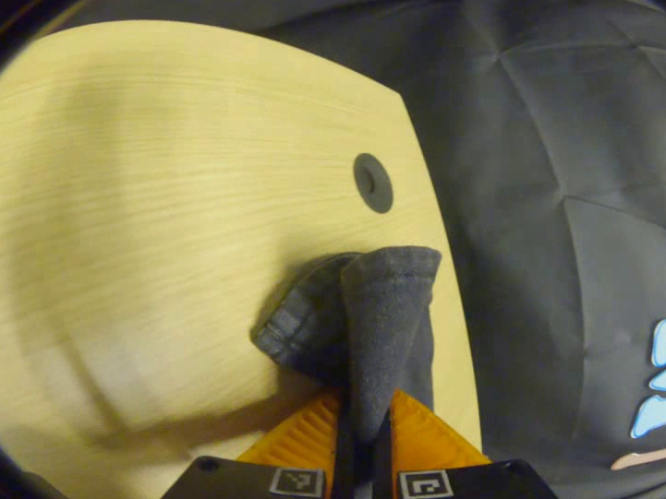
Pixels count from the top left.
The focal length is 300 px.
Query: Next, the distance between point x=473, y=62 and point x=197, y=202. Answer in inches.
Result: 29.4
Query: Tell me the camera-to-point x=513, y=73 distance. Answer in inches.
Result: 18.6
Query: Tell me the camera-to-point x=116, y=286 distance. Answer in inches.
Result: 4.4
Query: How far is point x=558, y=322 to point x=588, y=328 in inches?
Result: 3.0
